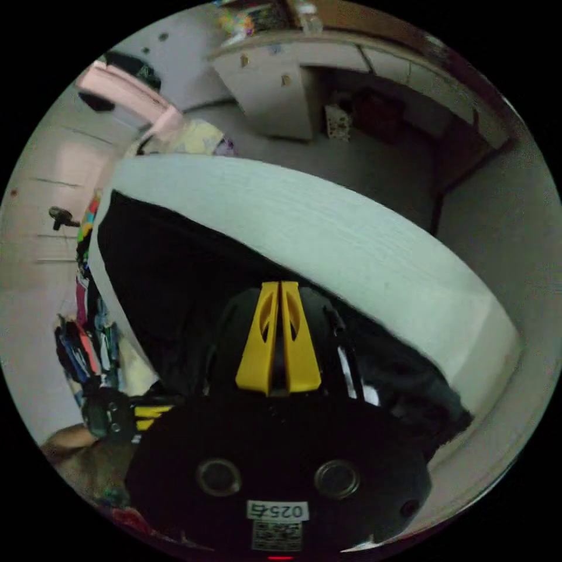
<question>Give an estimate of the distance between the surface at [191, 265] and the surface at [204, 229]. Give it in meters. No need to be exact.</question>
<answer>The distance is about 0.05 m.</answer>
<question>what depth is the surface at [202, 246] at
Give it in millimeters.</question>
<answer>Somewhere near 178 mm.</answer>
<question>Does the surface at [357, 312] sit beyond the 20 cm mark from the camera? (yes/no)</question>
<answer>No.</answer>
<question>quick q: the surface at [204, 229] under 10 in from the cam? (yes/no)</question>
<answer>Yes.</answer>
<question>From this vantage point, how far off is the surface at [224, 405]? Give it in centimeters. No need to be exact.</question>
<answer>Approximately 5 cm.</answer>
